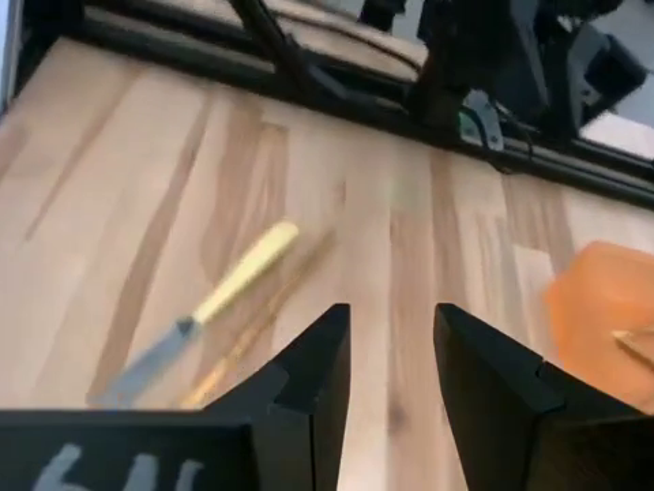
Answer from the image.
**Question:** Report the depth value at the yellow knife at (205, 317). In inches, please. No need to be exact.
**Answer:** 12 in.

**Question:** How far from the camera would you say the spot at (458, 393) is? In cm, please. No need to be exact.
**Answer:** 9 cm.

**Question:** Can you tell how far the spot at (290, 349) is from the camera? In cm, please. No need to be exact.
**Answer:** 8 cm.

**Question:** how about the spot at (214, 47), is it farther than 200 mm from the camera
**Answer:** Yes.

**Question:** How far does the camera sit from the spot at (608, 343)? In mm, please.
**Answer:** 395 mm.

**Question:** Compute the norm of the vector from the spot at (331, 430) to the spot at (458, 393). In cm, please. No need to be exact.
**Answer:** 3 cm.

